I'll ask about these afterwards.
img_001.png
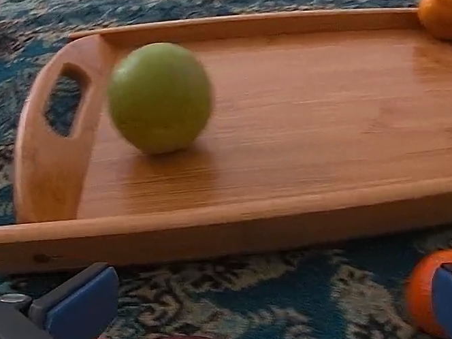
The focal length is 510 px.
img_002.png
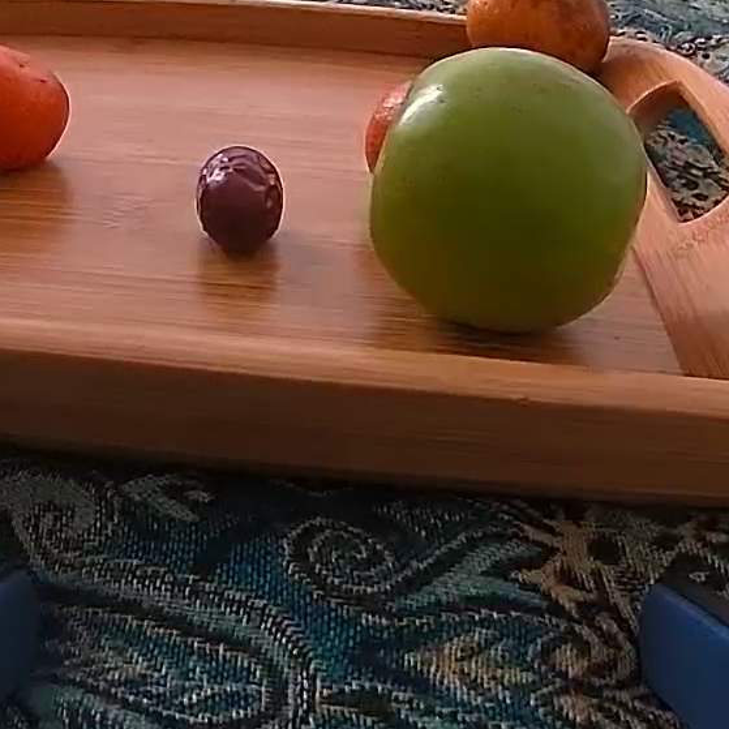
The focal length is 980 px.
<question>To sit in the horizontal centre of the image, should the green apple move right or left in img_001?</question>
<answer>Right</answer>
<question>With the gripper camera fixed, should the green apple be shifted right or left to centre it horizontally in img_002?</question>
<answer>Left</answer>
